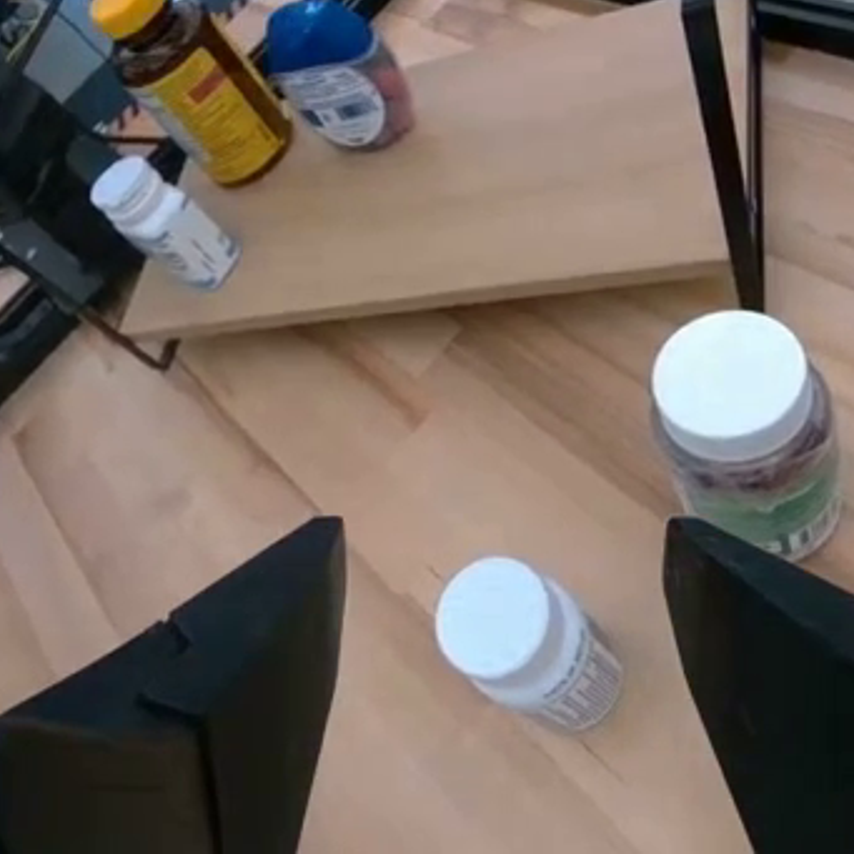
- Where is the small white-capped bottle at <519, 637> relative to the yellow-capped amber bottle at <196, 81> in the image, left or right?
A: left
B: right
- B: right
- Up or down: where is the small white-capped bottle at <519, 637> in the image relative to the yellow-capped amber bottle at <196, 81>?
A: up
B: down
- B: down
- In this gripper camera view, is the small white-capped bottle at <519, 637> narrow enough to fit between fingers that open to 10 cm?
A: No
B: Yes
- B: Yes
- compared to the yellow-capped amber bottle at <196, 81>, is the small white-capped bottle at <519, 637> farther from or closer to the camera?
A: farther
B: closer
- B: closer
